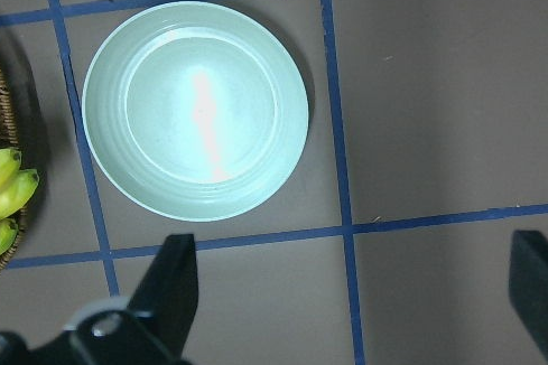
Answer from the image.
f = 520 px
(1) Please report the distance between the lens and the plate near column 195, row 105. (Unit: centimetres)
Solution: 47.7 centimetres
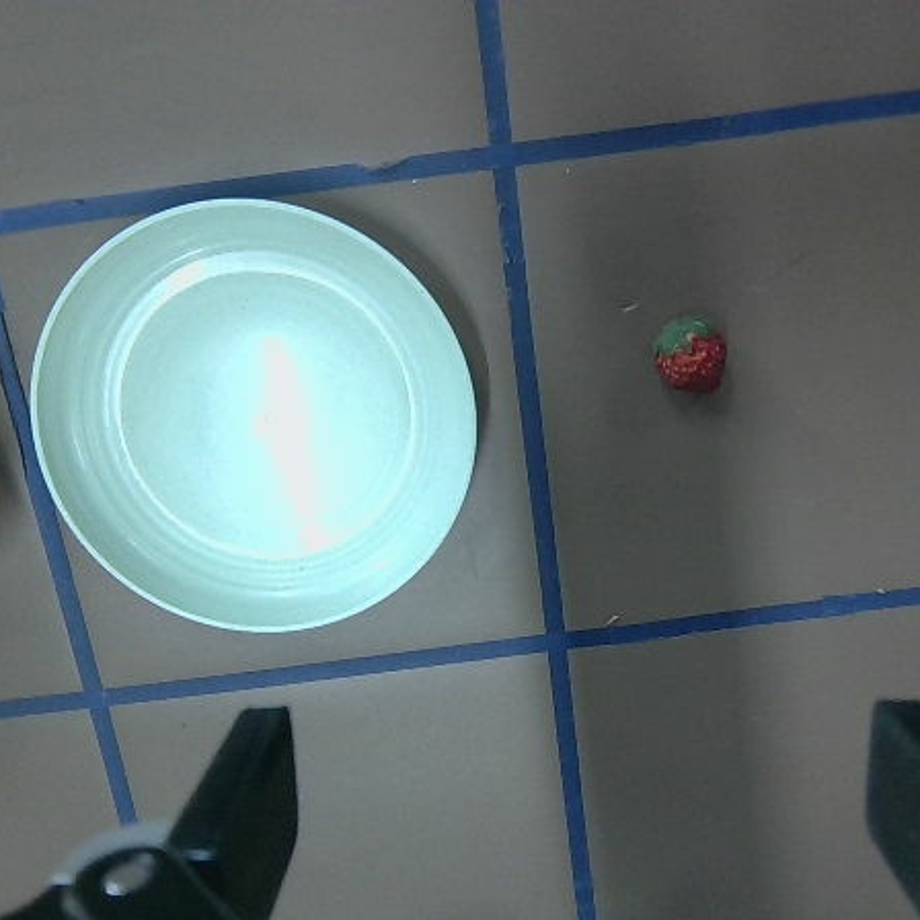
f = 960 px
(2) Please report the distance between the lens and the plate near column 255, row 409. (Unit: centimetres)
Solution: 44.7 centimetres
